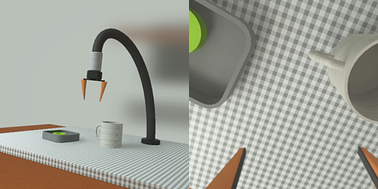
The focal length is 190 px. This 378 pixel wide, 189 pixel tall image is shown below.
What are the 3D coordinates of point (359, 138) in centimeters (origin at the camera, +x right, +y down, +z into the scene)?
(12.9, 7.4, 31.8)

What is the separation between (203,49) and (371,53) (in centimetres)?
24.6

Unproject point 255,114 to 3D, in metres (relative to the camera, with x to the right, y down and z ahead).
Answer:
(-0.046, 0.033, 0.314)

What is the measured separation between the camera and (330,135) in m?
0.320

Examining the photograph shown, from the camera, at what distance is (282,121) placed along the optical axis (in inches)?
12.44

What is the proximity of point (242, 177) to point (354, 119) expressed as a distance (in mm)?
230

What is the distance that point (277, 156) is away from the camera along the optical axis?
33.8 centimetres

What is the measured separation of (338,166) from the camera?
33.9 centimetres

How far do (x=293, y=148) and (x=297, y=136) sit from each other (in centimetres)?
2.3

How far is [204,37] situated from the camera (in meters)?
0.267

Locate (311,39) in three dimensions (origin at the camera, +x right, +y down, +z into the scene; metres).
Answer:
(0.040, -0.079, 0.272)

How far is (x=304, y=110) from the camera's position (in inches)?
12.11

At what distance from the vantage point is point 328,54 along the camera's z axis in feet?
0.824

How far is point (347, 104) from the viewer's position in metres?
0.300

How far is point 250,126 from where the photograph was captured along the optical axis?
0.322 metres

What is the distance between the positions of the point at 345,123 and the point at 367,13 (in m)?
0.169

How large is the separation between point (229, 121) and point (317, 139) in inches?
5.95
